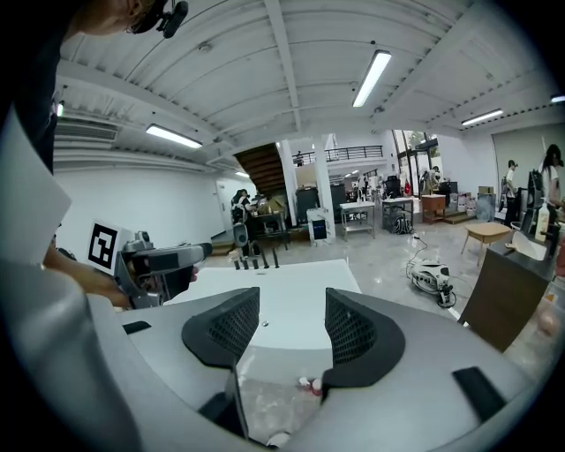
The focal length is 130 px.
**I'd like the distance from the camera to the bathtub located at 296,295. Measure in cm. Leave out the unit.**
78.6

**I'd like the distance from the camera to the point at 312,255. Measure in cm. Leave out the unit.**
253.3

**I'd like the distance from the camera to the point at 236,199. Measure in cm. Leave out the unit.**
262.7

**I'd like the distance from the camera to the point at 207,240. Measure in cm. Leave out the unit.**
384.3

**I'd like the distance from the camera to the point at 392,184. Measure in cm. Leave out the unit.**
355.2

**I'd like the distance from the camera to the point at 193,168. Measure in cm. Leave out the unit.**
300.1

